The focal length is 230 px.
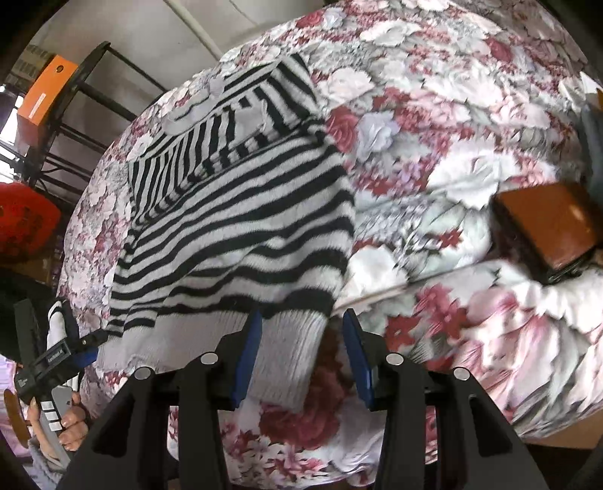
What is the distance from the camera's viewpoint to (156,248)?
0.309 m

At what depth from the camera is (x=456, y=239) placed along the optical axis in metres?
0.135

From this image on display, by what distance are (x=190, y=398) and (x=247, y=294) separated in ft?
0.361

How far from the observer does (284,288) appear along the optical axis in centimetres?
15.7

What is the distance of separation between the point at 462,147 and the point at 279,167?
0.614ft

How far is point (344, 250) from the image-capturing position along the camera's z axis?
0.148 meters

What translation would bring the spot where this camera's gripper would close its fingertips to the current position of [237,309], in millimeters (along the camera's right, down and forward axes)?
(-48, 2, 29)

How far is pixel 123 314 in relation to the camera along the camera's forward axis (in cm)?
28.4

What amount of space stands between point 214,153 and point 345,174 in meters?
0.205

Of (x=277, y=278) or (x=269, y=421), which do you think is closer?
(x=269, y=421)

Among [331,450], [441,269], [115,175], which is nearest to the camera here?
[331,450]

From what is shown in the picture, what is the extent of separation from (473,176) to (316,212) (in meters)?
0.141

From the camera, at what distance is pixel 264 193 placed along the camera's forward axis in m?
0.234

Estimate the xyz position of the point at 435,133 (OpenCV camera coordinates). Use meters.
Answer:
(0.122, -0.112, 0.165)

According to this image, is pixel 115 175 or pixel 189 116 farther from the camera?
pixel 115 175

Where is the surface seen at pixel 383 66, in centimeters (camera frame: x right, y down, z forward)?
(10.5, -24.7, 21.3)

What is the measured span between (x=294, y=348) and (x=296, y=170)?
0.556 feet

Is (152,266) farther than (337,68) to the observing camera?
Yes

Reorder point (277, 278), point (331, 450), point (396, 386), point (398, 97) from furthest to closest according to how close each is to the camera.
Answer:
point (398, 97), point (277, 278), point (331, 450), point (396, 386)

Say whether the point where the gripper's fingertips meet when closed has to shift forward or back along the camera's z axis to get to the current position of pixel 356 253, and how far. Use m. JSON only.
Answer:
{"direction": "forward", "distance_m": 0.027}

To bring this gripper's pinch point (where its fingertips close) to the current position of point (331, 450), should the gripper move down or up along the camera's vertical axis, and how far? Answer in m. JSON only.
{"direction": "down", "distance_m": 0.071}

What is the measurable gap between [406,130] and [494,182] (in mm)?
94

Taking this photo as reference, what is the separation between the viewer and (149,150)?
1.268 feet

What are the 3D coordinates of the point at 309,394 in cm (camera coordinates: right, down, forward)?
(0.4, 7.5, 10.9)

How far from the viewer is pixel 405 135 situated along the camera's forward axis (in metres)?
0.177

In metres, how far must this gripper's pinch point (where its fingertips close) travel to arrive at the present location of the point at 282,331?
0.015

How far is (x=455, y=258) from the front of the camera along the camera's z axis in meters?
0.135
